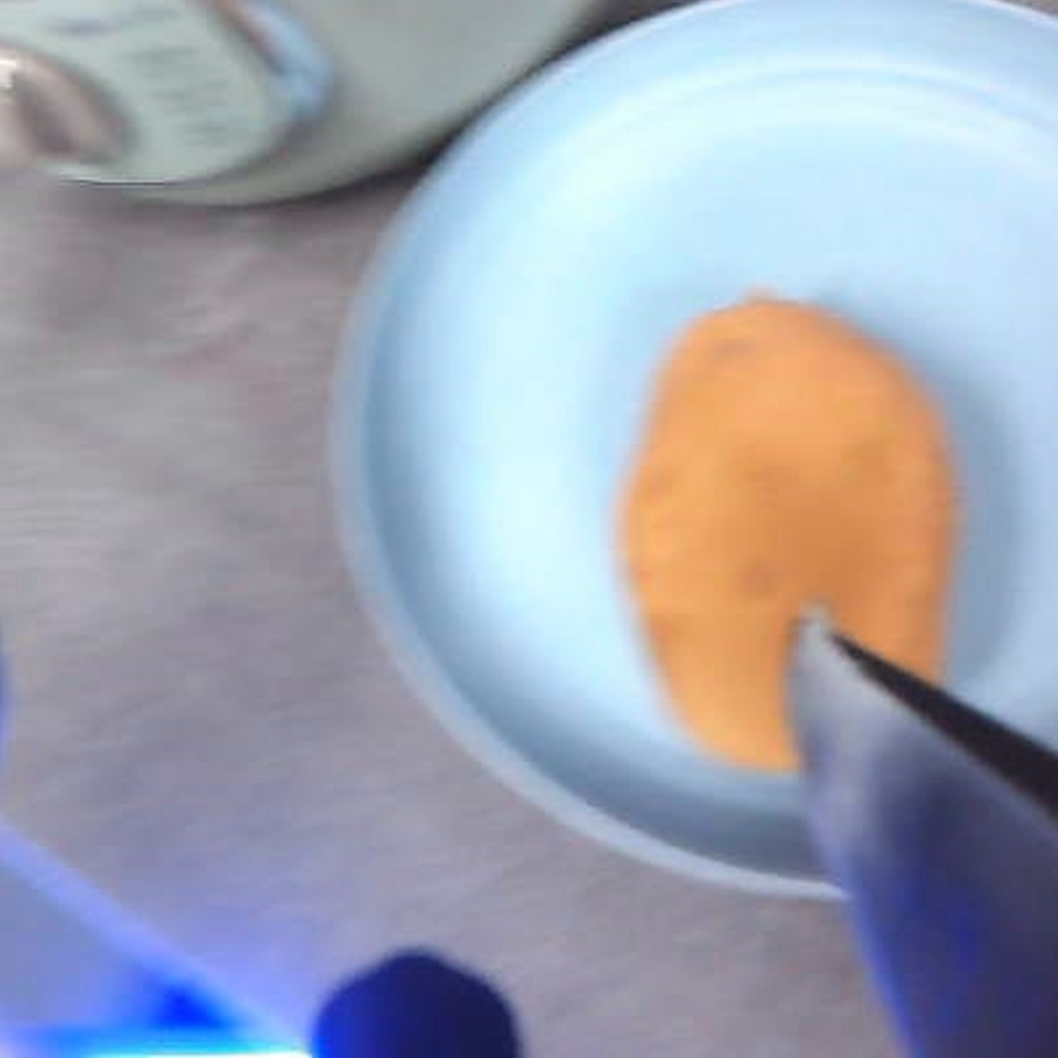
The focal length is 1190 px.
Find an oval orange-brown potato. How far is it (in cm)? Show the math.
Position in the image: (789, 488)
Endpoints: (765, 764), (809, 309)
Size in the image = √((809 - 765)² + (764 - 309)²) = 457 px
Real size ≈ 8.7 cm
Depth = focal length · real size / size in the image = 1190 · 8.7 / 457 = 22.7 cm
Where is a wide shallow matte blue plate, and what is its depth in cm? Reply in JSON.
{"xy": [966, 173], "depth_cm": 27.6}
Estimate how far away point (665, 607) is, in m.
0.220
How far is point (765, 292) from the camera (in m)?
0.284
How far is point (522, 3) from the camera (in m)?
0.280
